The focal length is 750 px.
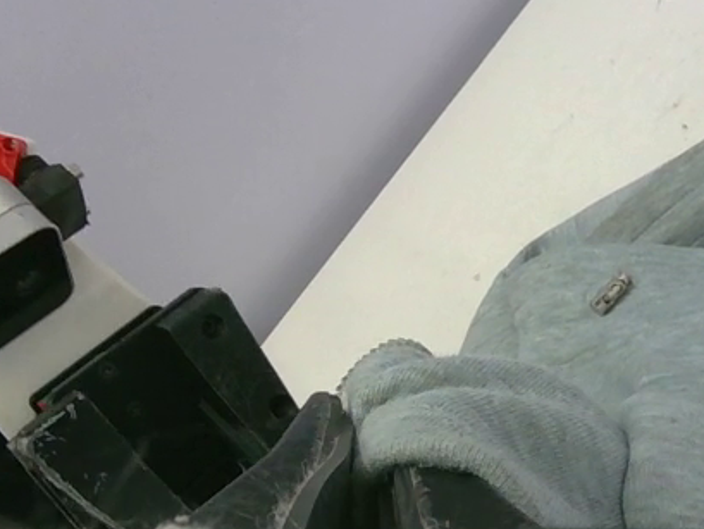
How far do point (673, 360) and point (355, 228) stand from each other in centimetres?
48.0

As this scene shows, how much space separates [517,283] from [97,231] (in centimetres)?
43.7

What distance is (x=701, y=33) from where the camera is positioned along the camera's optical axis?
0.541m

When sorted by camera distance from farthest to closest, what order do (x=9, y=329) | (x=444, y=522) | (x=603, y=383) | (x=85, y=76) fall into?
(x=85, y=76) → (x=603, y=383) → (x=9, y=329) → (x=444, y=522)

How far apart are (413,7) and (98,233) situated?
37.8cm

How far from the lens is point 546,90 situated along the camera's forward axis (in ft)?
2.135

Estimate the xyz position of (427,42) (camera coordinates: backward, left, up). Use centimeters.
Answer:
(-77.7, -7.8, 22.5)

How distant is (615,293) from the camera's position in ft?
1.175

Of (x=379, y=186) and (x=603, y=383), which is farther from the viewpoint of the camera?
(x=379, y=186)

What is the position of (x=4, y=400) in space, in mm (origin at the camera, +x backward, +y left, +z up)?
(-218, 101, -40)

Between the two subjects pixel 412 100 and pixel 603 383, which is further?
pixel 412 100

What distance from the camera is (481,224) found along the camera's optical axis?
1.980 feet

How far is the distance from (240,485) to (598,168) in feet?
1.617

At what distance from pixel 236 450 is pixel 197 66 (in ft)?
1.767

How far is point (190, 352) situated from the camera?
22.2cm

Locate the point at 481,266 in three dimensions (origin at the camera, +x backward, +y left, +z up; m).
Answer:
(-0.572, -0.099, -0.002)

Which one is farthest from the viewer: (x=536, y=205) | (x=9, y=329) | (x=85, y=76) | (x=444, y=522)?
(x=85, y=76)

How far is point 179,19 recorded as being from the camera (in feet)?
2.247

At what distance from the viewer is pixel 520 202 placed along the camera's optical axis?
0.583 metres

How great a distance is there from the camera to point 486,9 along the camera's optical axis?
79.0cm

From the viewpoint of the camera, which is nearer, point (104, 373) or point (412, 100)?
point (104, 373)

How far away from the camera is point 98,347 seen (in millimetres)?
229

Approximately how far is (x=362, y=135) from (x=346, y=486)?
2.255 ft
